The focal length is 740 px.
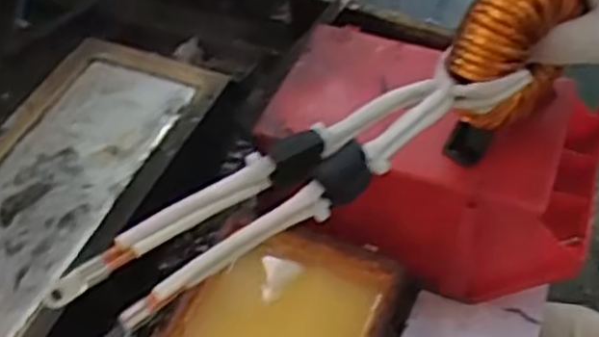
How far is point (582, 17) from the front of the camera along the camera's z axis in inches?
16.79

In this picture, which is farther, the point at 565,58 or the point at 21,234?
the point at 21,234

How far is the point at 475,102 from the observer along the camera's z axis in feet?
1.417

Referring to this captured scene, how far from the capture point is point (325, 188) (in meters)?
0.363

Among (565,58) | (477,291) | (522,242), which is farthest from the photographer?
(477,291)

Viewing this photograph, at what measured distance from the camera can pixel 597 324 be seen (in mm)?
599

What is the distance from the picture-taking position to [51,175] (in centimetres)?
54.4

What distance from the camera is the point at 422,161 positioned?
49.4cm

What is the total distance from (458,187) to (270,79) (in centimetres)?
27.0

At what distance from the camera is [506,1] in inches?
16.14

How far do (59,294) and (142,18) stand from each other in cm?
49.4

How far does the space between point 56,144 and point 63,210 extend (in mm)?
65

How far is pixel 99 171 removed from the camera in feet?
1.790

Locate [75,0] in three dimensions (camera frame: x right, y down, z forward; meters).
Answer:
(-0.251, -0.188, 0.837)

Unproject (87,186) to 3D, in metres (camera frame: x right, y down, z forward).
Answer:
(-0.153, 0.013, 0.536)

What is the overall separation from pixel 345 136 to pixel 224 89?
218 millimetres

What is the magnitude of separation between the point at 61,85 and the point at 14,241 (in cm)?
15.4

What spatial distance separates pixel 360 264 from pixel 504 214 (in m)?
0.101

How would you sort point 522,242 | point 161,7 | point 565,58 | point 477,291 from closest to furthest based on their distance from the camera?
1. point 565,58
2. point 522,242
3. point 477,291
4. point 161,7

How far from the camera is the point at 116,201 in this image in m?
0.528

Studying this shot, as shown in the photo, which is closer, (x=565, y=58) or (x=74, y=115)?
(x=565, y=58)

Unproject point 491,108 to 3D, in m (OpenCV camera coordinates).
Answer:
(0.112, -0.035, 0.434)

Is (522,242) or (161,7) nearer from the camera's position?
(522,242)
